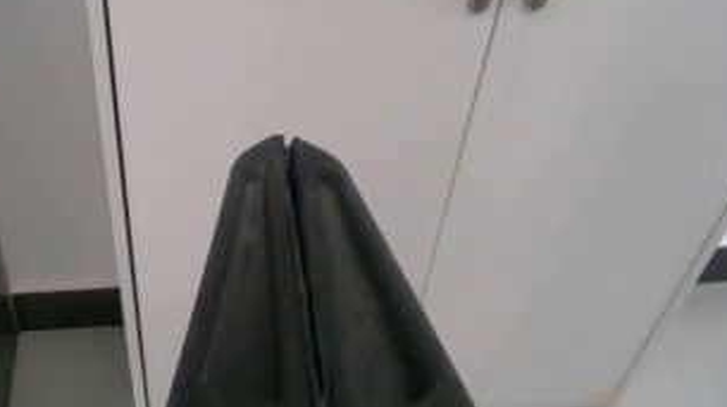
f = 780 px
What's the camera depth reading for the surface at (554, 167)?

58.3 centimetres.

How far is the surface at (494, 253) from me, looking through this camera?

63.1 centimetres.

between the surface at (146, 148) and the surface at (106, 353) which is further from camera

The surface at (106, 353).

